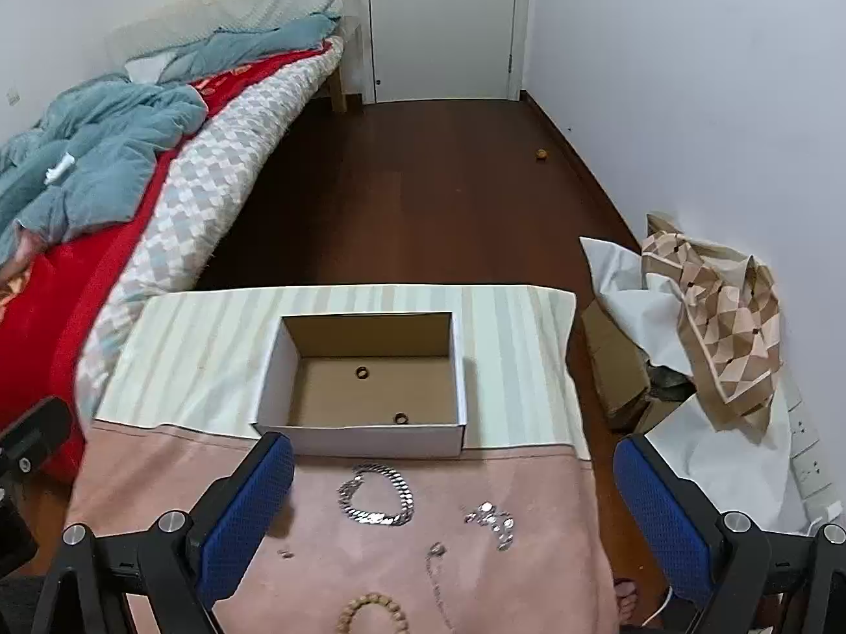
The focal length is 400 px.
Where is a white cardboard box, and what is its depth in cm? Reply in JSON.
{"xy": [352, 385], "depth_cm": 40.7}
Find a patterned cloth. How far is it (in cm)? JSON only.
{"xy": [212, 176], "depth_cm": 67.6}
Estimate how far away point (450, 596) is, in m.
0.28
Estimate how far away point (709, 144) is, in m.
0.73
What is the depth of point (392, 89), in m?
2.04
